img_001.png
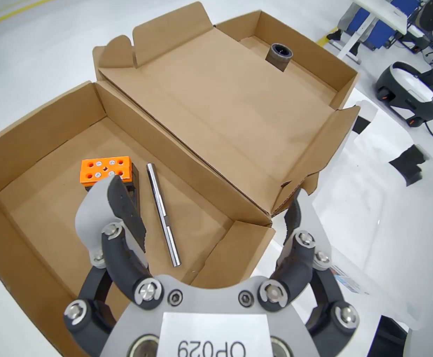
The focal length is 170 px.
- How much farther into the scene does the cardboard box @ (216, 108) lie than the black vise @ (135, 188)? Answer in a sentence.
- The depth offset of the cardboard box @ (216, 108) relative to the black vise @ (135, 188) is 47 mm.
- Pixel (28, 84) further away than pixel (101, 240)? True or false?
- true
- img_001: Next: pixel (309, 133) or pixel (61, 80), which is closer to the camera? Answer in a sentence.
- Comparing pixel (309, 133) with pixel (61, 80), the nearer to the camera is pixel (309, 133).
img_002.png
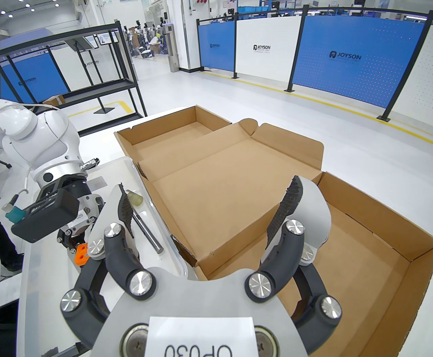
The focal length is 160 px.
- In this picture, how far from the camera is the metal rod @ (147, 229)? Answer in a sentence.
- Along the camera's viewing axis, the metal rod @ (147, 229) is 323 mm out.
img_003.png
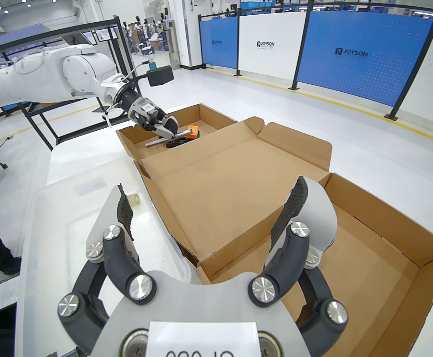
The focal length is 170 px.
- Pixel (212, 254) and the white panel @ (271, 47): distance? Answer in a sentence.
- The vector from pixel (212, 254) to the white panel @ (271, 47) has a length of 3704 mm.
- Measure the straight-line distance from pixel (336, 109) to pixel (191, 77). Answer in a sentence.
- Pixel (336, 109) and pixel (191, 77) sit about 3069 mm from each other.
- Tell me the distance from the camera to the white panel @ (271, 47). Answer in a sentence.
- Looking through the camera, the white panel @ (271, 47) is about 2880 mm away.
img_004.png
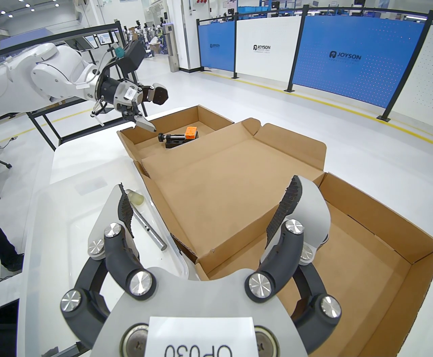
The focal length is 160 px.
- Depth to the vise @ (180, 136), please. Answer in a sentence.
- Looking through the camera, the vise @ (180, 136) is about 534 mm away.
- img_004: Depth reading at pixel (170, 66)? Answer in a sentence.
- Pixel (170, 66) has a depth from the camera of 4691 mm.
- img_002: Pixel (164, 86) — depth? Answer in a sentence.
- Measured from the camera, pixel (164, 86) is 3638 mm away.
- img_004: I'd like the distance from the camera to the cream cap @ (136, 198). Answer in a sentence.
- The cream cap @ (136, 198) lies at roughly 386 mm from the camera.
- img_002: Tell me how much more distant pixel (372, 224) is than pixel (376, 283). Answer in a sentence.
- The depth of pixel (372, 224) minus the depth of pixel (376, 283) comes out to 49 mm.
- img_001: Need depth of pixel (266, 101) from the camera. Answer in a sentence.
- The distance between the camera and pixel (266, 101) comes out to 296 mm.
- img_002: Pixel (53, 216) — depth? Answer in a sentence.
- From the lens, pixel (53, 216) is about 179 mm away.
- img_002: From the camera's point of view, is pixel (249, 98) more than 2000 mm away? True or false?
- true
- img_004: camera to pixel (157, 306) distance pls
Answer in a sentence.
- Pixel (157, 306) is at a depth of 54 mm.
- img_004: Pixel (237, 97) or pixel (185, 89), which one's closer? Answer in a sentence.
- Pixel (185, 89) and pixel (237, 97) differ in depth, and the closer of them is pixel (237, 97).
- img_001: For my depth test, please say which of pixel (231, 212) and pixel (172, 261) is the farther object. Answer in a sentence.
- In terms of distance to the camera, between pixel (231, 212) and pixel (172, 261) the larger belongs to pixel (231, 212).
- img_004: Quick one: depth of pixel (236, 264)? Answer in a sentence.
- The camera is separated from pixel (236, 264) by 270 mm.
